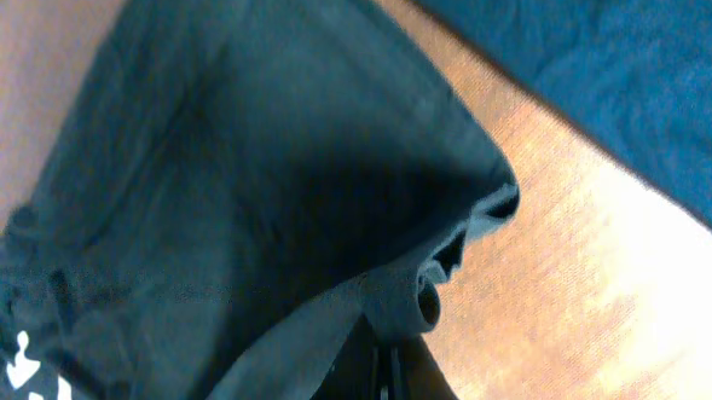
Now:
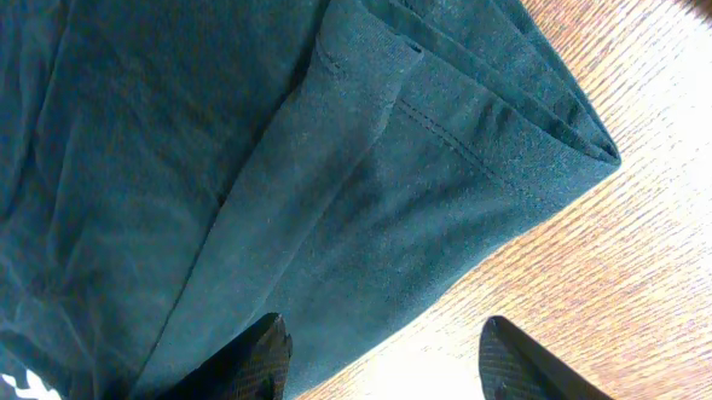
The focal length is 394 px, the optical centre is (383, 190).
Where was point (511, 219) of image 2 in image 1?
[467, 231]
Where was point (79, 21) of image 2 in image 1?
[191, 105]
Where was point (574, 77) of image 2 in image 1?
[497, 147]
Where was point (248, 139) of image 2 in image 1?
[298, 182]
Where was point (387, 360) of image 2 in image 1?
hidden
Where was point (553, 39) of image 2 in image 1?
[484, 126]
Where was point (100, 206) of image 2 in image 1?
[178, 230]
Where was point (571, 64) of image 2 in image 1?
[495, 140]
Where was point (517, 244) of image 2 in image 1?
[472, 249]
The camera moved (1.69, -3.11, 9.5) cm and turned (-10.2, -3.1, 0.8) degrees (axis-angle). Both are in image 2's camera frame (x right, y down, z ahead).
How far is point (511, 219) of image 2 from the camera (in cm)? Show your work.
Same point in image 1: (467, 231)
Lens distortion: small
With the camera's turn undone = (467, 231) rotated by (10.2, 3.1, -0.8) degrees = (489, 159)
Disparity in y = 159 − 219 = -60 px
Pixels from centre = 159 − 190 = -31 px
Depth = (focal length × move down − pixels from centre × move ahead) ÷ disparity = (394 × (-3.11) − (-31) × 9.5) ÷ (-60) = (-1225.34 − (-294.5)) ÷ (-60) = -930.84 ÷ (-60) = 15.5 cm
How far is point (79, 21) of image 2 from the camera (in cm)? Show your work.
Same point in image 1: (191, 105)
Lens distortion: small
With the camera's turn undone = (191, 105) rotated by (10.2, 3.1, -0.8) degrees = (205, 34)
Disparity in x = 205 − 79 = 126 px
Pixels from centre = 205 − 383 = -178 px
Depth = (focal length × move right − pixels from centre × move ahead) ÷ disparity = (394 × 1.69 − (-178) × 9.5) ÷ 126 = (665.86 − (-1691)) ÷ 126 = 2356.86 ÷ 126 = 18.7 cm
